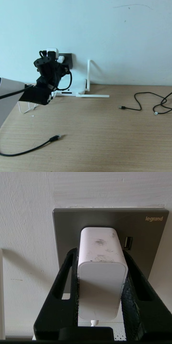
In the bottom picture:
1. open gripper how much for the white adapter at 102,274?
3.0 cm
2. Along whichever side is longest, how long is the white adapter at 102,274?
7.3 cm
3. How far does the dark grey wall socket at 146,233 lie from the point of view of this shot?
12.5 cm
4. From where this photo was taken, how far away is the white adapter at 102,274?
9.5 cm
